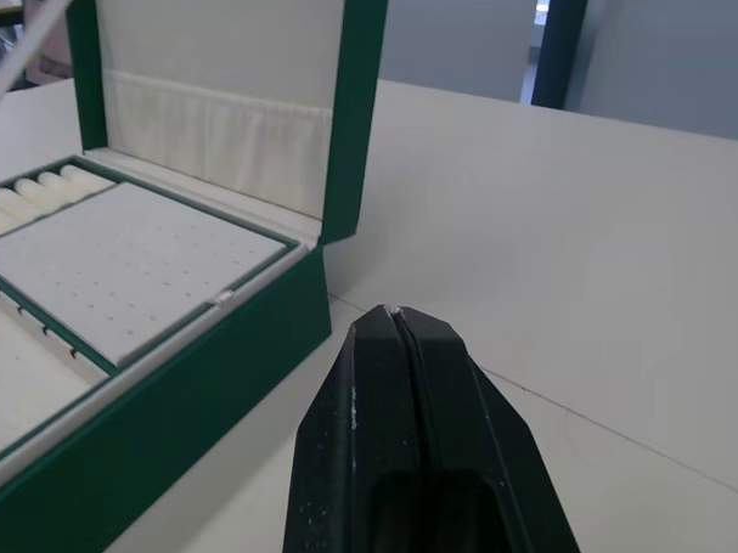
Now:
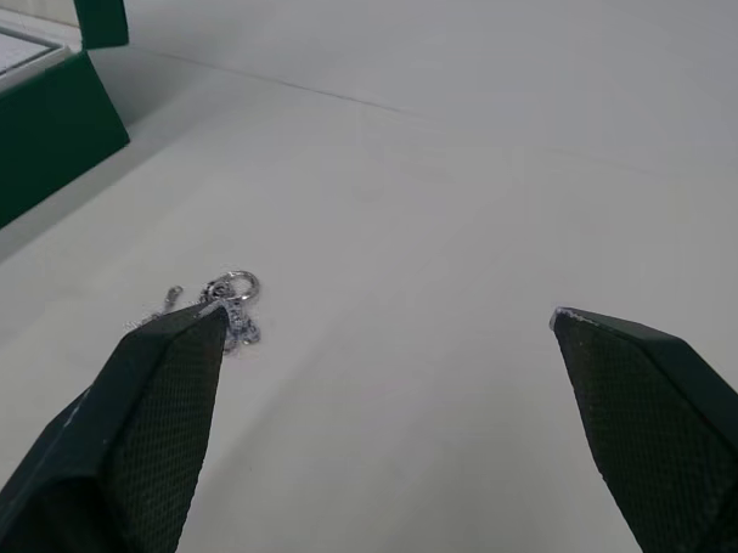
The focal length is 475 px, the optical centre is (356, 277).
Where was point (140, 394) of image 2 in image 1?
on the gripper
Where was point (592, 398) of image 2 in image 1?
on the gripper
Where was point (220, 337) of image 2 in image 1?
on the gripper
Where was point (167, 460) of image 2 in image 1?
on the gripper
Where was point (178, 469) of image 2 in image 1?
on the gripper
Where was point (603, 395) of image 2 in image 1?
on the gripper
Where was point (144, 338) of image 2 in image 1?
on the gripper
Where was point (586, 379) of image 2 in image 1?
on the gripper
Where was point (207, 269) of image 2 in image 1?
out of view
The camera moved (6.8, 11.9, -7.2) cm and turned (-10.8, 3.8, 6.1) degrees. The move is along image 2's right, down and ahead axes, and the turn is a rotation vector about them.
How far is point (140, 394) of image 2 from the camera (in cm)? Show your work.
In image 1: it moves with the camera, so can't triangulate
Depth ≈ 6.1 cm
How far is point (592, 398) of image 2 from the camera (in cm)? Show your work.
In image 1: it moves with the camera, so can't triangulate
Depth ≈ 8.7 cm
